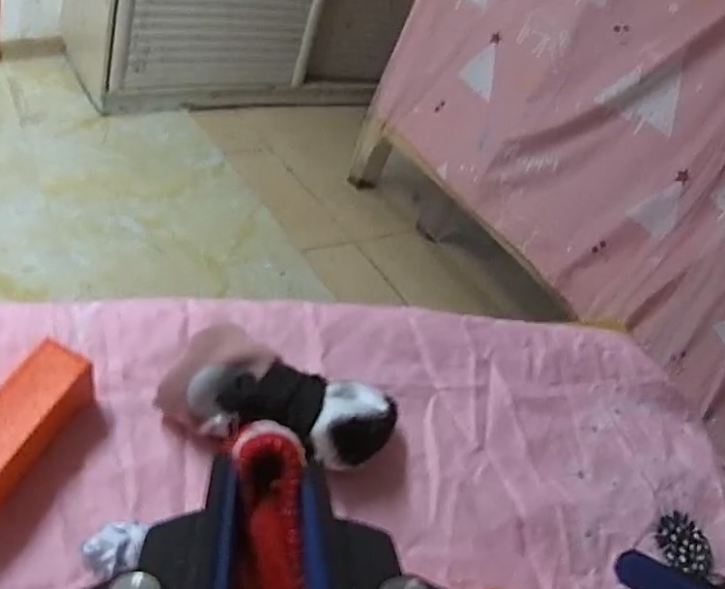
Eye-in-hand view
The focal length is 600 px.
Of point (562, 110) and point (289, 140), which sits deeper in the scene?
point (289, 140)

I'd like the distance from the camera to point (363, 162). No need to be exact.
1.9 m

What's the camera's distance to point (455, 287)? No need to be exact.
1.7 m

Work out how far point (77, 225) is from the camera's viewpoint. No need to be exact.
1.4 m

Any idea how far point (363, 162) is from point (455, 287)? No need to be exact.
0.5 m

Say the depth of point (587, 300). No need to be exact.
1.4 m

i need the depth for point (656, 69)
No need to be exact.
1.2 m

